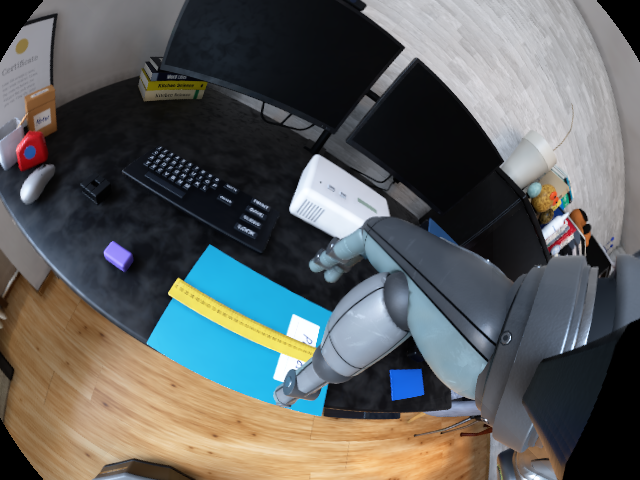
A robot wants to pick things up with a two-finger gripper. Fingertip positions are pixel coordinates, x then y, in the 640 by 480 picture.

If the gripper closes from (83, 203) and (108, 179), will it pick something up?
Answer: Yes

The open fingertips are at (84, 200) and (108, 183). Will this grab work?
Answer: Yes

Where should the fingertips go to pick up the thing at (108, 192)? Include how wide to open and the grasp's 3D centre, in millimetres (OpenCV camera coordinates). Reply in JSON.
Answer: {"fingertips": [[80, 199], [113, 185]], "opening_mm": 81, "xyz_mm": [-434, -93, 264]}

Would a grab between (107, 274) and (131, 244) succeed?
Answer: Yes

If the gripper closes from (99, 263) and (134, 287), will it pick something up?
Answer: No

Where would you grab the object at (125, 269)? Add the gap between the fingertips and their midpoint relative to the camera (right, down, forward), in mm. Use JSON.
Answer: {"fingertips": [[111, 271], [128, 247]], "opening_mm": 53, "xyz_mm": [-322, 30, 251]}

